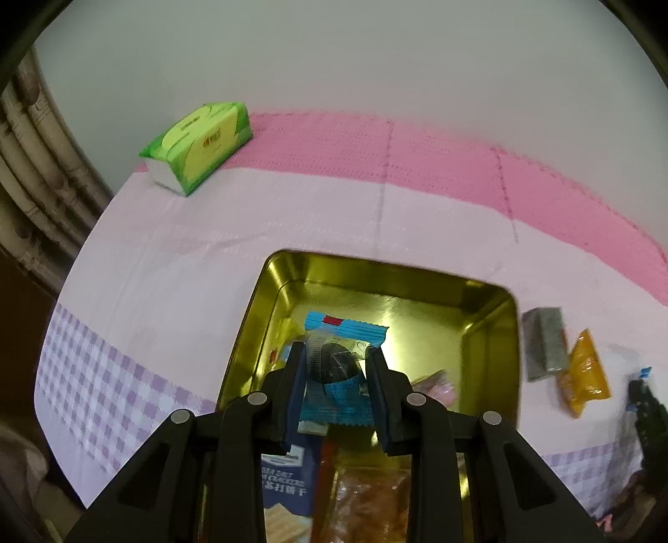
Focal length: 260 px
Tell me the distance between the camera and the point at x=133, y=408. Give it in millimetres.
152 millimeters
How far is the point at x=467, y=356 away from the point at x=133, y=408? Give it in millimetres.
284 millimeters
What's the straight distance from the point at x=205, y=211 over to the point at x=203, y=130? Give it in millimetres.
104 millimeters
how far is it the point at x=431, y=227 to the point at x=555, y=291
Give it in millimetres.
155 millimeters
Who is nearer to the camera, the point at x=467, y=356 or the point at x=203, y=130?
the point at x=467, y=356
